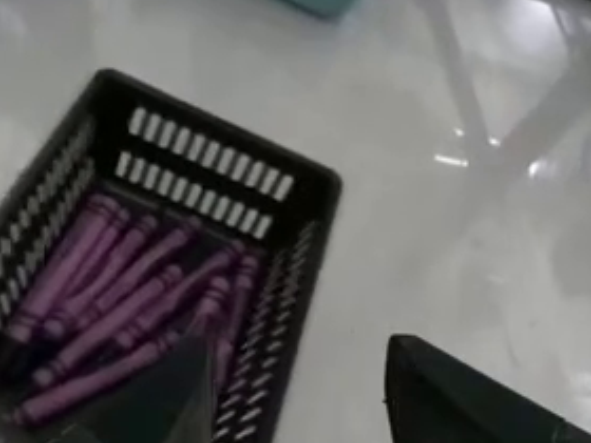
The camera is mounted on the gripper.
more distant: pixel (x=313, y=91) or pixel (x=412, y=32):
pixel (x=412, y=32)
lens-to-pixel (x=530, y=136) distance:
19.2 inches
Distance (pixel (x=119, y=144), pixel (x=412, y=32)):
11.1 inches
